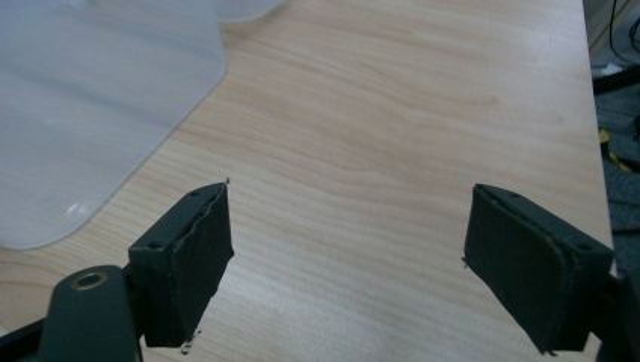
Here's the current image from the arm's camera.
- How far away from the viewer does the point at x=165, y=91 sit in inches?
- 8.8 inches
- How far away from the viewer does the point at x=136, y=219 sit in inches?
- 6.6 inches
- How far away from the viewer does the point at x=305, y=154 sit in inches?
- 7.6 inches
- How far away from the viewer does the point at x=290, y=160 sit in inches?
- 7.5 inches
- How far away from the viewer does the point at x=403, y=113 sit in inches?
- 8.5 inches
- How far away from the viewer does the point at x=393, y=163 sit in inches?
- 7.5 inches
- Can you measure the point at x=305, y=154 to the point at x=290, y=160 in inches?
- 0.4 inches
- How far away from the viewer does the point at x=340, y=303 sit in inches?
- 5.7 inches
